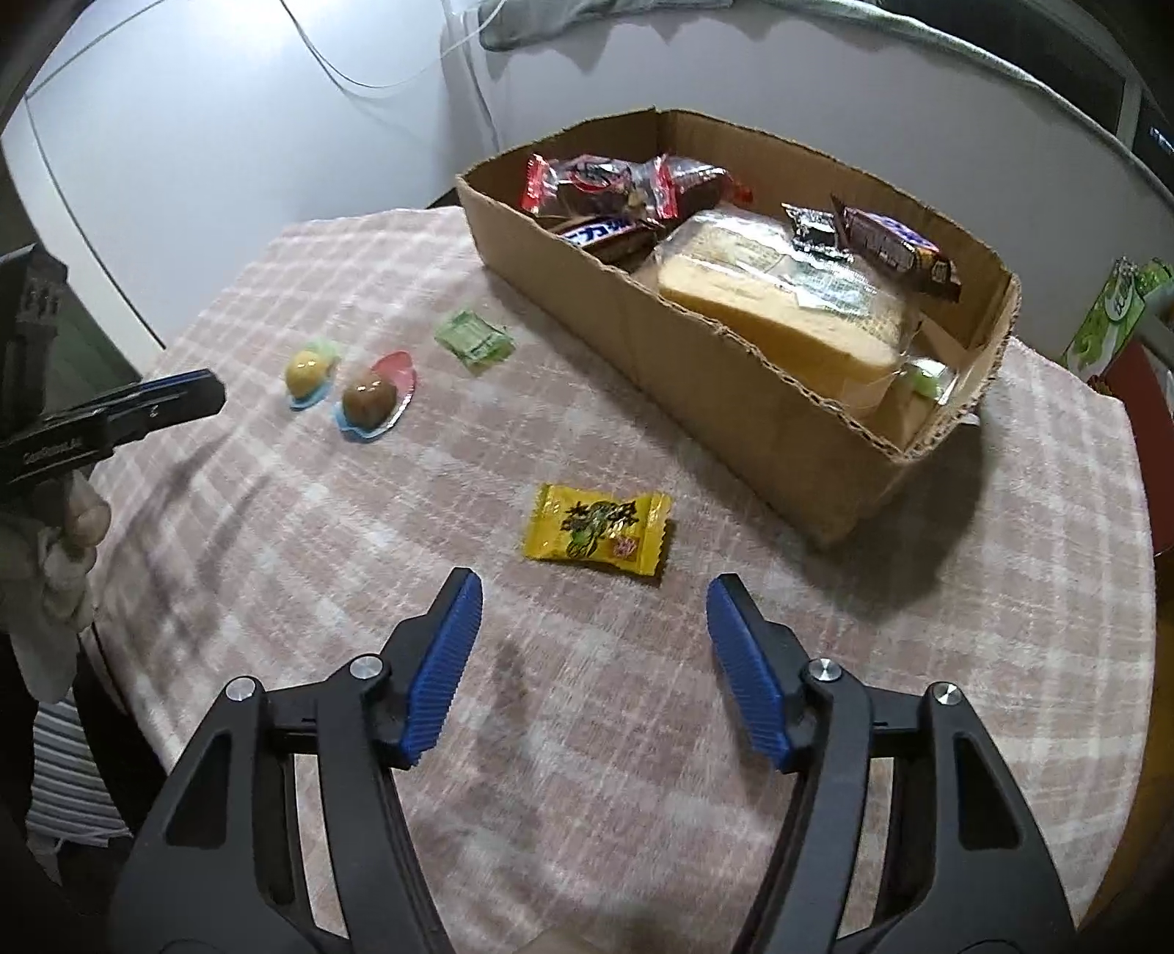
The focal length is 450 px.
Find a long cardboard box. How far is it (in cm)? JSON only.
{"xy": [813, 461], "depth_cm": 11.4}
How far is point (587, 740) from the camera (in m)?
0.119
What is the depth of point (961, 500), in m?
0.141
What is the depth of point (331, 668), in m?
0.137
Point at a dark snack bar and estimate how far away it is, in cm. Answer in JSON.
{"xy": [886, 240], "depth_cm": 14.3}
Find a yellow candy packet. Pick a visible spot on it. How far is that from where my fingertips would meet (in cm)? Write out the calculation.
Where the fingertips would meet: at (593, 588), depth ≈ 12.9 cm
Yellow candy packet: at (572, 525), depth ≈ 15.4 cm
Ahead = object depth − fingertip depth = 15.4 − 12.9 = 2.5 cm
Right of the fingertips ≈ -0.7 cm
Down from the fingertips ≈ -1.6 cm
Straight-line distance = √(ahead² + right² + down²) = √(2.5² + (-0.7)² + (-1.6)²) = 3.0 cm
